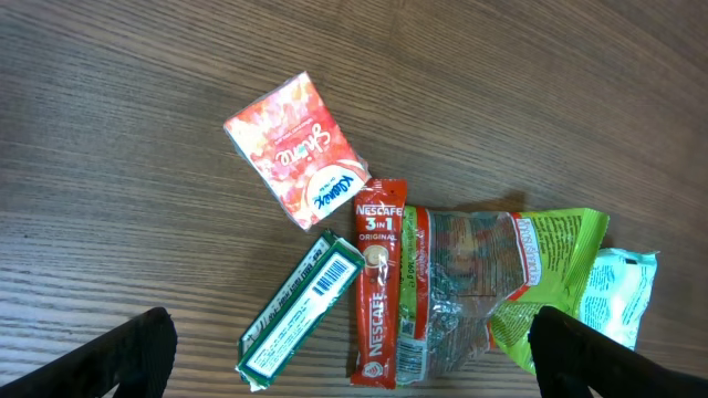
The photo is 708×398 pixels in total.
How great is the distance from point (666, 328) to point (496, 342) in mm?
248

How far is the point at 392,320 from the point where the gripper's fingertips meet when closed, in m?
0.168

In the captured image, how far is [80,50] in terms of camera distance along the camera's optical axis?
0.178 m

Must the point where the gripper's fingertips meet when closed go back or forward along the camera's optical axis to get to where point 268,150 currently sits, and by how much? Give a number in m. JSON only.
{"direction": "forward", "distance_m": 0.094}

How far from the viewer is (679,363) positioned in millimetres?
415

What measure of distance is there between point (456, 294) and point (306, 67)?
17.7 cm

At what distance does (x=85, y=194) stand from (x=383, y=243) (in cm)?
17.3

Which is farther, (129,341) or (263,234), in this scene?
(263,234)

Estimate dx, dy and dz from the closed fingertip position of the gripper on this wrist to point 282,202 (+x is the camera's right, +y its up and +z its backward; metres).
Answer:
(-0.039, 0.032, -0.102)

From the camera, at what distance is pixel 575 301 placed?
27.0 centimetres

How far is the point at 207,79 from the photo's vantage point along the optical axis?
19.9 cm

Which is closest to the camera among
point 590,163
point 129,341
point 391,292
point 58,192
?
point 129,341

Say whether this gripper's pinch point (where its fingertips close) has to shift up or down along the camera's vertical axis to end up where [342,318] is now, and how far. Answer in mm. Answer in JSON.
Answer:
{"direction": "down", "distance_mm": 51}

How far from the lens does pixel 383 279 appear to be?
24.5cm

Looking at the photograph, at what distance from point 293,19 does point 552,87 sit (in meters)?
0.204

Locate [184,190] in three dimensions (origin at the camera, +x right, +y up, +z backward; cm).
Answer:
(-9.8, 0.6, -20.6)

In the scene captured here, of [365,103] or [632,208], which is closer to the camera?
[365,103]

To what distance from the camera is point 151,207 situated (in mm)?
201

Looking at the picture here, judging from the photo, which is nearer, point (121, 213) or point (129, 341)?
point (129, 341)

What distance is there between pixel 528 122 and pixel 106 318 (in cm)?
31.5

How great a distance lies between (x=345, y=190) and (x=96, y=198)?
135mm

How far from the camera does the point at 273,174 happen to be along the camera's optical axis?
0.192m

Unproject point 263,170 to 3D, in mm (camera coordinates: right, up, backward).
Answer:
(-48, 16, -191)

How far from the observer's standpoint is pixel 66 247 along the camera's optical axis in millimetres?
191

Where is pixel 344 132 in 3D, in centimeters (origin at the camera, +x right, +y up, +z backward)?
(-0.7, 4.4, -23.1)

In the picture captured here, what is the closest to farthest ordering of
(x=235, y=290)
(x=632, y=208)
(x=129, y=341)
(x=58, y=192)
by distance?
(x=129, y=341) < (x=58, y=192) < (x=235, y=290) < (x=632, y=208)

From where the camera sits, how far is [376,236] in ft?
0.786
